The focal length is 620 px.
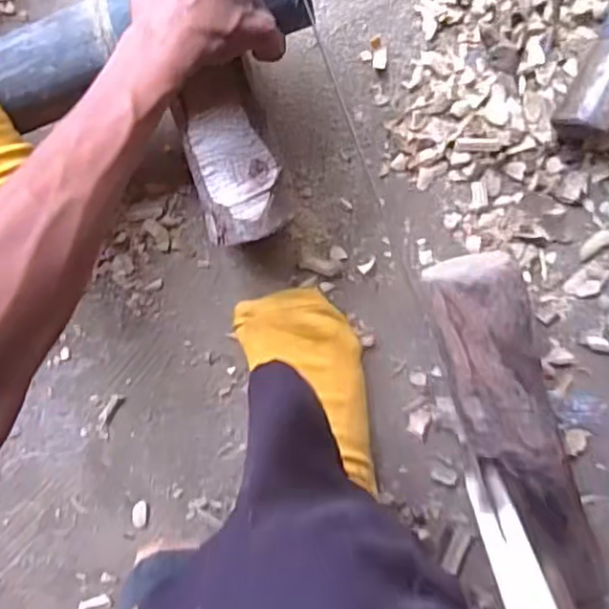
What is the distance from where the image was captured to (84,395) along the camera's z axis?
21.97 inches

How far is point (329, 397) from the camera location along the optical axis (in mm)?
538

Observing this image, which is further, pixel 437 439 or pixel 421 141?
pixel 437 439

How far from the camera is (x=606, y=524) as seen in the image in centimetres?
61.8

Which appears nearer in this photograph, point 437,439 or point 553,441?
point 553,441

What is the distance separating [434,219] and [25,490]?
43.5 centimetres

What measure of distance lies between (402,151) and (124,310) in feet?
0.887

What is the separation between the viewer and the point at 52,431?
564mm

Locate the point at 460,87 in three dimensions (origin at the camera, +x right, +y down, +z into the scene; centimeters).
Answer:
(12.2, -17.8, 51.1)

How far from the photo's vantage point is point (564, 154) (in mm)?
531

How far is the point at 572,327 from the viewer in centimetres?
57.3

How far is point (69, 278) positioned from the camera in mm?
272

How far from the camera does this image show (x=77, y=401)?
0.559m

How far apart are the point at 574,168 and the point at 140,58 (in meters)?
0.371

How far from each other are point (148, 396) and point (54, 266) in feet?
1.043

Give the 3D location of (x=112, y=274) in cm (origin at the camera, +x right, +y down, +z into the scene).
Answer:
(-16.8, -2.7, 52.6)

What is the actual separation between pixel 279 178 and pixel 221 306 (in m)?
0.140

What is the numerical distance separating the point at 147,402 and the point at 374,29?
1.226 ft

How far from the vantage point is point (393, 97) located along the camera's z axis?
1.682 ft

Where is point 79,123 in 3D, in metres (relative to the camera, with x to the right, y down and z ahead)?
(-0.114, -0.091, 0.290)
